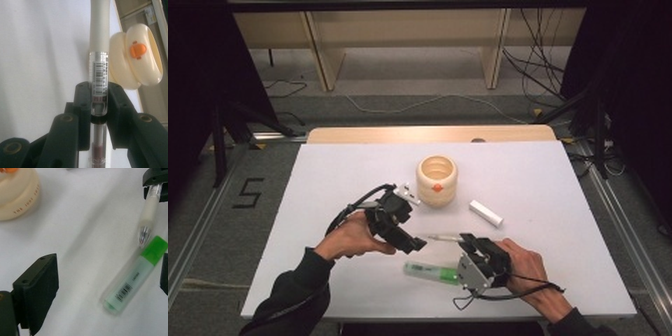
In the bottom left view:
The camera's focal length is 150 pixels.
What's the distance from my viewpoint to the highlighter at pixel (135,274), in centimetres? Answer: Approximately 18.8 cm.
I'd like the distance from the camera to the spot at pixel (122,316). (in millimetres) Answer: 191 mm or so.
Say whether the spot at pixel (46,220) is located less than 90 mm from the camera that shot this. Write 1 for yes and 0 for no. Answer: 0
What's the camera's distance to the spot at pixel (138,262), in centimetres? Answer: Looks like 19.4 cm.
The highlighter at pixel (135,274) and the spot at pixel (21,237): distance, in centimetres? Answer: They're about 16.2 cm apart.
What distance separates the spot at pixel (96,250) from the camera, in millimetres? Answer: Estimated at 214 mm.
